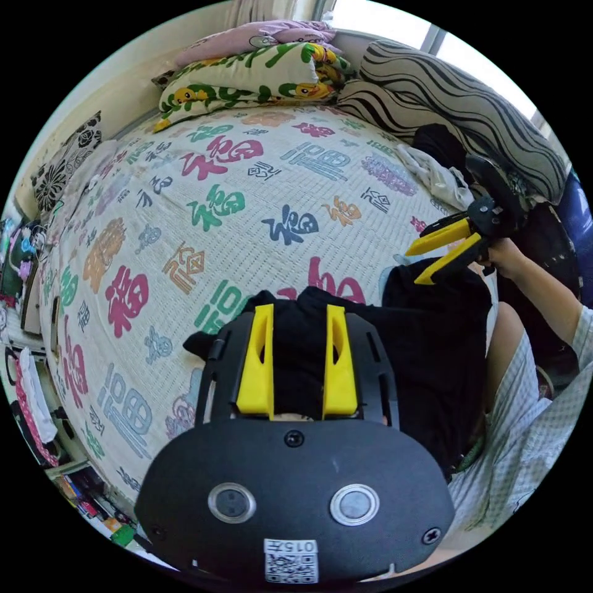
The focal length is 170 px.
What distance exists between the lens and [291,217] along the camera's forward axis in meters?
0.303

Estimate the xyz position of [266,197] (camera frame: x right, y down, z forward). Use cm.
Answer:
(-6.9, -21.4, 31.2)

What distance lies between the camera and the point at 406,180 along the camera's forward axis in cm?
39.2

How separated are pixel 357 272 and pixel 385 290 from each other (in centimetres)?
5.9

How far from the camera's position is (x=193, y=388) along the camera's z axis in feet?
0.733

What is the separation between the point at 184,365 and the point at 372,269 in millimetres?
361

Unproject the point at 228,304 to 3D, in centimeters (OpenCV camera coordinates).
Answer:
(-11.1, 0.3, 25.7)

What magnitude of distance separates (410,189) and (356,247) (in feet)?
1.079

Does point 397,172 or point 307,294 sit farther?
point 397,172

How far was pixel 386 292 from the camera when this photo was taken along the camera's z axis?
0.922ft

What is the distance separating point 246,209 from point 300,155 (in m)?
0.246

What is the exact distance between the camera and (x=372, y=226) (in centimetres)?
31.9

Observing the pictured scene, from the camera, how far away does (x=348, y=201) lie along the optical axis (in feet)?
1.085

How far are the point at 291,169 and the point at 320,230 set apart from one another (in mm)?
201

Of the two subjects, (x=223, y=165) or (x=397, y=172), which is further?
(x=397, y=172)

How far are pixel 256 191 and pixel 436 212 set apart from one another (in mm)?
497

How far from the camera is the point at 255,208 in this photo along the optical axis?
0.993 feet

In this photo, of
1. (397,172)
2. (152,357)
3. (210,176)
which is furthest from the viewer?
(397,172)

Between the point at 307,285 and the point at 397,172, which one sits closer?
the point at 307,285

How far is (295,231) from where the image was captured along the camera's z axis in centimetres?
29.6

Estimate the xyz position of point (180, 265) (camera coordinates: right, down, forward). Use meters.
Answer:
(-0.217, -0.067, 0.266)

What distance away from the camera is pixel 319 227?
0.996ft

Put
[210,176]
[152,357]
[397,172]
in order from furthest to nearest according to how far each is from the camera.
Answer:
[397,172]
[210,176]
[152,357]
